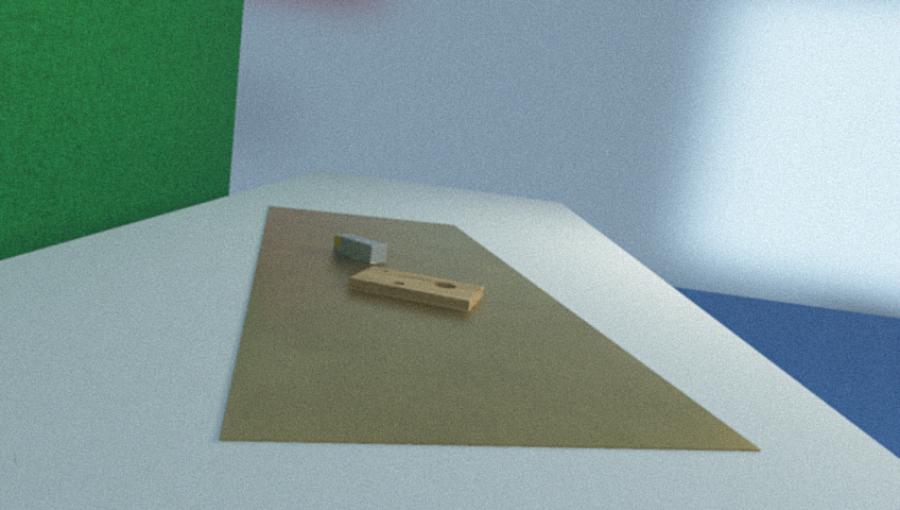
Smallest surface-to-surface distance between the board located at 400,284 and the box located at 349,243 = 0.042 metres
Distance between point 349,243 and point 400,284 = 0.123 metres
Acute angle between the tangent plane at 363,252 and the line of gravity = 0°
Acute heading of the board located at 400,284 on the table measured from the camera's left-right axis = 14°
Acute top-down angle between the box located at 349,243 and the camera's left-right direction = 39°
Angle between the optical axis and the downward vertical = 79°
